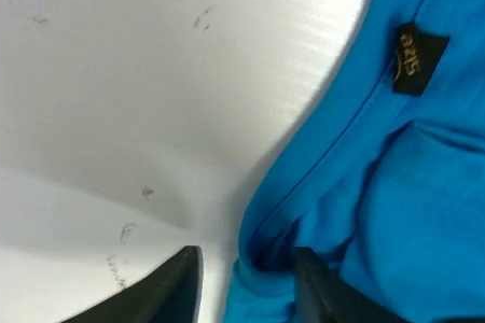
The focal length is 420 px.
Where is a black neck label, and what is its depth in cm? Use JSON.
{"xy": [418, 59], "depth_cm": 11.0}
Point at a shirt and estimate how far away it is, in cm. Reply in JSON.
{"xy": [475, 159], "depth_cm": 13.2}
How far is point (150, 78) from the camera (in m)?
0.119
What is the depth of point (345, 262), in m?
0.160
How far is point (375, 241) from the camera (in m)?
0.150
